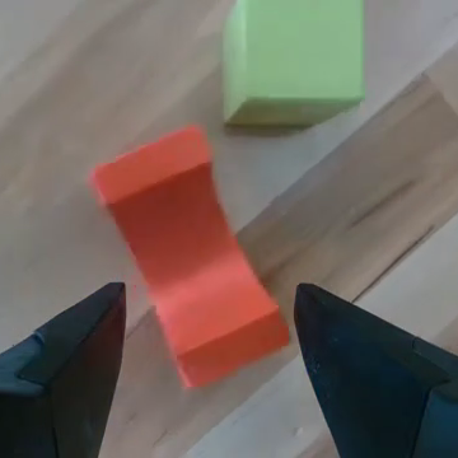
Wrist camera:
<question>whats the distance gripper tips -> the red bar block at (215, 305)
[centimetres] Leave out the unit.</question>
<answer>0.4</answer>
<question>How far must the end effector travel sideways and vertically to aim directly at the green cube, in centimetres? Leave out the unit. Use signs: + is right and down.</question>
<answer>1.8, -6.6</answer>
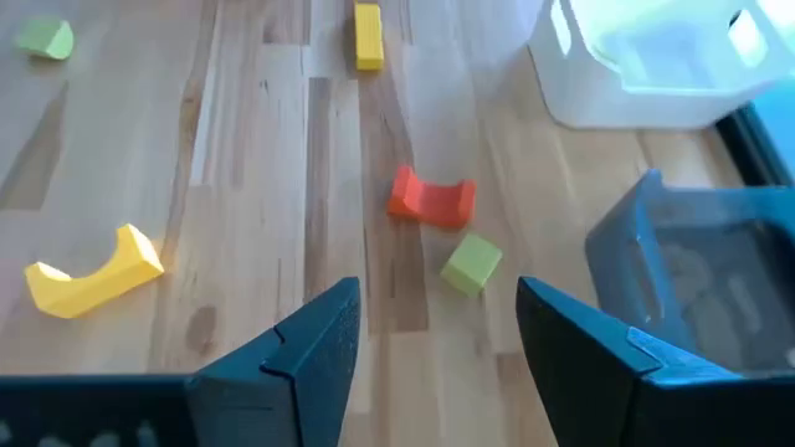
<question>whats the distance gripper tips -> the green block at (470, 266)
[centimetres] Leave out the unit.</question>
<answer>17.5</answer>
